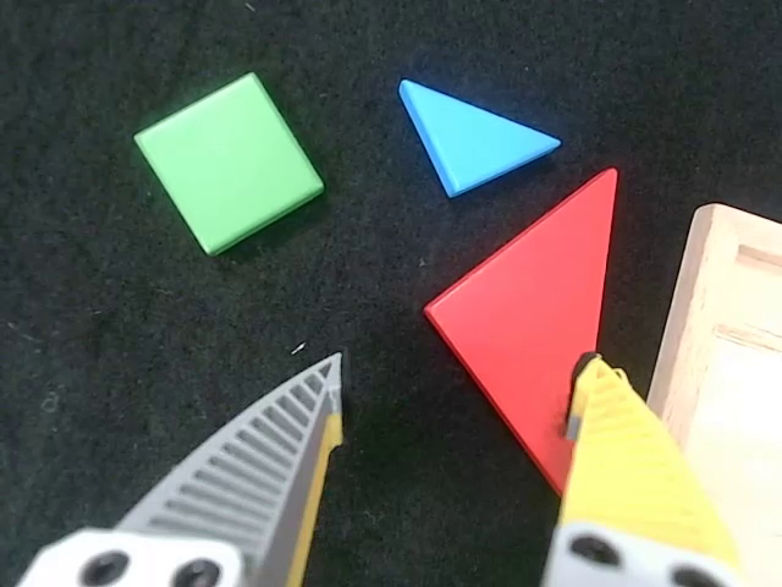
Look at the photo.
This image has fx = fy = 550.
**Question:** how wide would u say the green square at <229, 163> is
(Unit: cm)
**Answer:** Around 3.5 cm, I'd say.

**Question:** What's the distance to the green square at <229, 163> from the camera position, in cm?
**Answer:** I'd estimate 14.3 cm.

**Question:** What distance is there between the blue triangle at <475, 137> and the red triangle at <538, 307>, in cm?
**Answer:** That's roughly 4.9 cm.

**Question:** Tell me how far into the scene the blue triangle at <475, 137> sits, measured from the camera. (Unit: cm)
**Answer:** 15.2 cm from the camera.

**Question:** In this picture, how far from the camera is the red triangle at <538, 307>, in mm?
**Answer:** Close to 150 mm.

